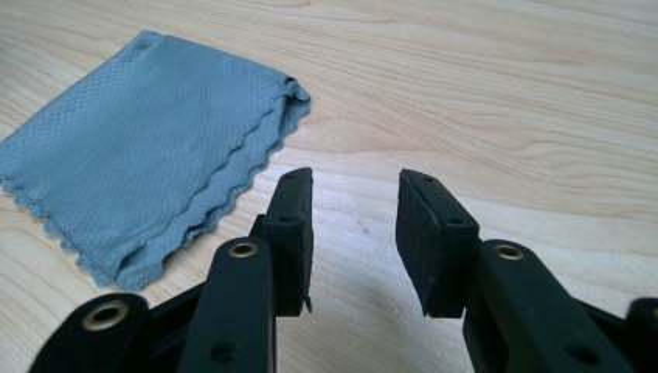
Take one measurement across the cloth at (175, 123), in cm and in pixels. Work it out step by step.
True size ≈ 13.0 cm
Edge pixels: (54, 232), (246, 61)
Size in pixels = √((246 - 54)² + (232 - 61)²) = 257 px
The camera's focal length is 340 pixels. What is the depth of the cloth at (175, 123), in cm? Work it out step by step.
Depth = focal length · true size / size in pixels = 340 · 13.0 / 257 = 17.2 cm
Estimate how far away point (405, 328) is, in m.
0.12
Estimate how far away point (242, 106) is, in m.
0.19
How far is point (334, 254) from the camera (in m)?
0.14
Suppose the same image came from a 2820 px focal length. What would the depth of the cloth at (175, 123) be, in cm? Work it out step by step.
Depth = focal length · true size / size in pixels = 2820 · 13.0 / 257 = 142.6 cm
